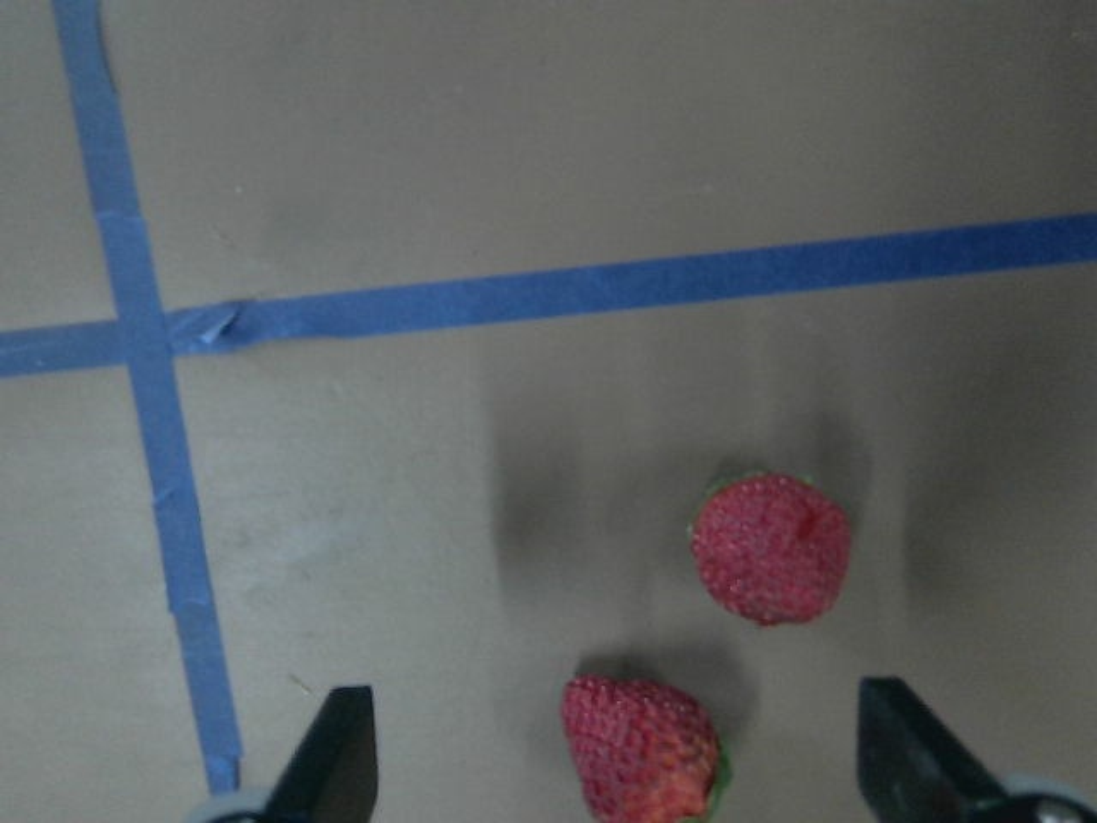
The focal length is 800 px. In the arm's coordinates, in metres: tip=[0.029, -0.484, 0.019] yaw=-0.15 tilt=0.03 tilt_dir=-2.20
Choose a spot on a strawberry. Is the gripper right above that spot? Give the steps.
Strawberry: at (648, 758)
Where the gripper would land: (605, 651)
Error right in the image ≈ 0.008 m
Error up in the image ≈ -0.012 m
Image right, in the arm's axes = (cos(yaw), sin(yaw)) = (cos(-0.15), sin(-0.15)) = (0.989, -0.149)
Image up, in the arm's axes = (-sin(yaw), cos(yaw)) = (0.149, 0.989)
Move = error right × image right + error up × image up = 0.008 × (0.989, -0.149) + (-0.012) × (0.149, 0.989) = (0.006, -0.013) m
Goal = tip + move = (0.029, -0.484) + (0.006, -0.013) = (0.035, -0.497) m
Distance to move = √(0.006² + (-0.013)²) = 0.014 m
Lined up (within 0.02 m)? 0.014 < 0.02, so yes
